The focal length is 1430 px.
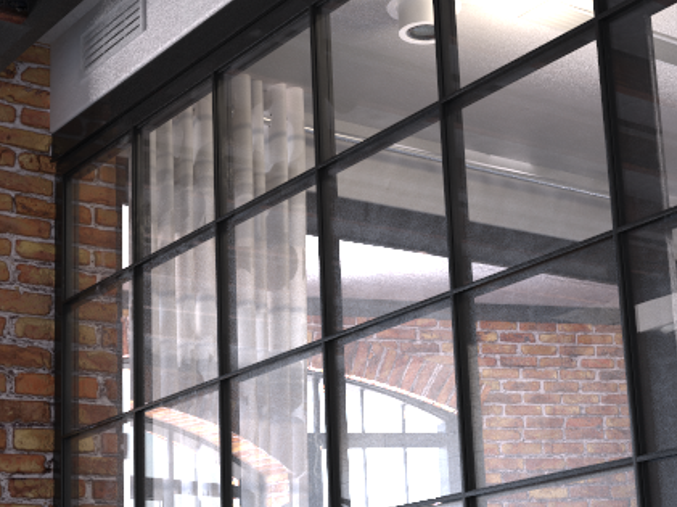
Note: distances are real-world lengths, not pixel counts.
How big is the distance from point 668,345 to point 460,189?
24.7 inches

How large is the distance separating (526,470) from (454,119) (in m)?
0.70

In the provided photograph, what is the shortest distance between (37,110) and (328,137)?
146 centimetres

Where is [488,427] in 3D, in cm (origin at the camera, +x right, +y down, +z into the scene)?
(27, 31, 252)

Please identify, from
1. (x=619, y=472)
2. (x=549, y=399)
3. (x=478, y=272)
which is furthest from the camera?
(x=478, y=272)

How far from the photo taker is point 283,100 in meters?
3.26

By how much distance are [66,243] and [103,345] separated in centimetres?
40

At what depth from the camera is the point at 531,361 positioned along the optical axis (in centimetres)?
245

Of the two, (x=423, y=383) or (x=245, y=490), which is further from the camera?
(x=245, y=490)

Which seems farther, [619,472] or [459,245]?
[459,245]

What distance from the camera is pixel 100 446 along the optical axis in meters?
3.81

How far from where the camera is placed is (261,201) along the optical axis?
3279 mm

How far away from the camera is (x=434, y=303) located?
2695 mm

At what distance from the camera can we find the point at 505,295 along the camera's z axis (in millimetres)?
2527

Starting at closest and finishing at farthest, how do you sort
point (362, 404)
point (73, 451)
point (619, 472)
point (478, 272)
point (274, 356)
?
point (619, 472) → point (478, 272) → point (362, 404) → point (274, 356) → point (73, 451)

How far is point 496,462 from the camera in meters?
2.49

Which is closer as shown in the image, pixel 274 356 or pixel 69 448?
pixel 274 356

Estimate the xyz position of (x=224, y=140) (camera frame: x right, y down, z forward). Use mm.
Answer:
(-265, -265, 3460)

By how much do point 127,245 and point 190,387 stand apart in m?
0.54

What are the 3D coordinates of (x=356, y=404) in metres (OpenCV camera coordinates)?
(0.04, 0.30, 2.87)

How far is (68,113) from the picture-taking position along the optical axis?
164 inches

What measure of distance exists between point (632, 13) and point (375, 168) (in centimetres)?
74

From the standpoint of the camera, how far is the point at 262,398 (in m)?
3.17
